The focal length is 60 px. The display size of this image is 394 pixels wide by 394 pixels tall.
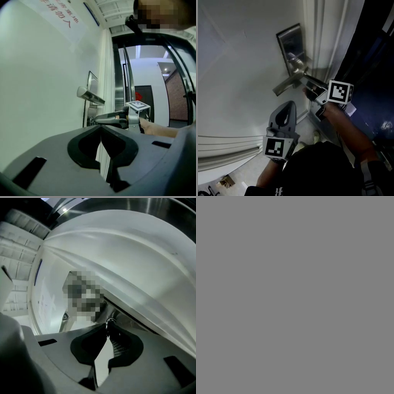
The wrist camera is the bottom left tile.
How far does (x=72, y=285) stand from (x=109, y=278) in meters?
0.12

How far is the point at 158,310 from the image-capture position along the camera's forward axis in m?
0.06

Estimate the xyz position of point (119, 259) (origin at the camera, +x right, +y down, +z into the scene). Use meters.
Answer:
(0.031, -0.056, 0.075)

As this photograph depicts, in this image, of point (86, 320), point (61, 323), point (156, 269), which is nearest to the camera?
point (156, 269)

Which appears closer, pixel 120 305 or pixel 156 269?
pixel 156 269

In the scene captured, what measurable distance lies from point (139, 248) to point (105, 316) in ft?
0.44

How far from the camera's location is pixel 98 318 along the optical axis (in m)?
0.13

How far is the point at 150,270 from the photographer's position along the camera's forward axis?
56 mm

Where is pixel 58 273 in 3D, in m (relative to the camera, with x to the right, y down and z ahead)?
(-0.172, -0.092, 0.221)

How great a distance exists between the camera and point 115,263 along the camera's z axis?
0.08m

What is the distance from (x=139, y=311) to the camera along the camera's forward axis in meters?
0.07

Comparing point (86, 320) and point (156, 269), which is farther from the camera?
point (86, 320)

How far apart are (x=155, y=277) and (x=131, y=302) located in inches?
1.99

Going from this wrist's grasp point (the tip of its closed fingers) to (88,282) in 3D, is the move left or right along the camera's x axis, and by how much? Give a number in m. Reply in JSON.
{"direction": "left", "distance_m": 0.033}

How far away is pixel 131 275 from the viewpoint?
2.81 inches

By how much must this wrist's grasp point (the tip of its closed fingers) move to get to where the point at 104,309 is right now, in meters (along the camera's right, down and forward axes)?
(0.006, -0.024, 0.012)

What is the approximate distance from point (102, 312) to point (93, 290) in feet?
0.19

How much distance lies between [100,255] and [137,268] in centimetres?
6.5

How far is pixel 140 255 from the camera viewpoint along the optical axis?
5.8cm

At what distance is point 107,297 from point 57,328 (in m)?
0.30

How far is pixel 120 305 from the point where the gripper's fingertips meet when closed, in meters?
0.05

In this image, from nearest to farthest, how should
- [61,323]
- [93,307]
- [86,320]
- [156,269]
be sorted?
[156,269]
[61,323]
[93,307]
[86,320]

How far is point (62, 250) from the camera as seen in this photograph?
15.9 cm

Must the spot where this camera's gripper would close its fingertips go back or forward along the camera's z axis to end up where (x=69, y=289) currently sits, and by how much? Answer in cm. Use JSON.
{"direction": "forward", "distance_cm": 7.1}

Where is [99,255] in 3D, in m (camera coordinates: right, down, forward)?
(0.001, -0.073, 0.091)

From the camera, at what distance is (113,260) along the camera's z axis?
81mm

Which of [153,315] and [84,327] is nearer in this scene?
[153,315]
